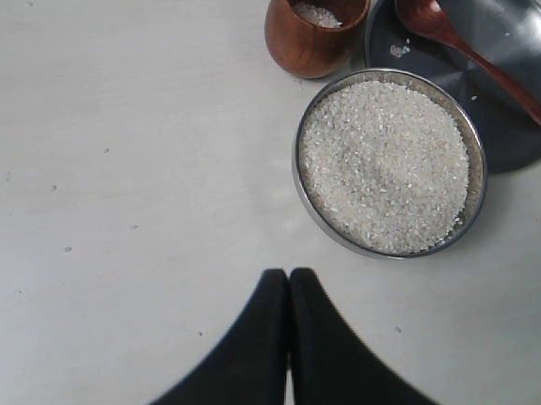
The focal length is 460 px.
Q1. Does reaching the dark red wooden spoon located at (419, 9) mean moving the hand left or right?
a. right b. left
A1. a.

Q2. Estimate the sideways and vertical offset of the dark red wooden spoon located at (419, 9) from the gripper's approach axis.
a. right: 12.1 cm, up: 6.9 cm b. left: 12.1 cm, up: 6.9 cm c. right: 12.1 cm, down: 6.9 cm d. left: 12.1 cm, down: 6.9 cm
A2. a.

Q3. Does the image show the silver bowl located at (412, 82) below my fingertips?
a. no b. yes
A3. a.

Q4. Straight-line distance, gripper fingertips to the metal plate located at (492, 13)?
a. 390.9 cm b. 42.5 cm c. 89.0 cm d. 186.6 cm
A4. b.

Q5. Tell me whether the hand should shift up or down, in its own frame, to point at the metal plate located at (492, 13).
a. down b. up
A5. b.

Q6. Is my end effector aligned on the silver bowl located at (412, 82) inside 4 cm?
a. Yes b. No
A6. b.

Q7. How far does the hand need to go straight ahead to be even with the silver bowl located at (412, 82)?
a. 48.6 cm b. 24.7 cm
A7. b.

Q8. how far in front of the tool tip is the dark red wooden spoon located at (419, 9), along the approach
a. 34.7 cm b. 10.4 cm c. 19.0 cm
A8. a.

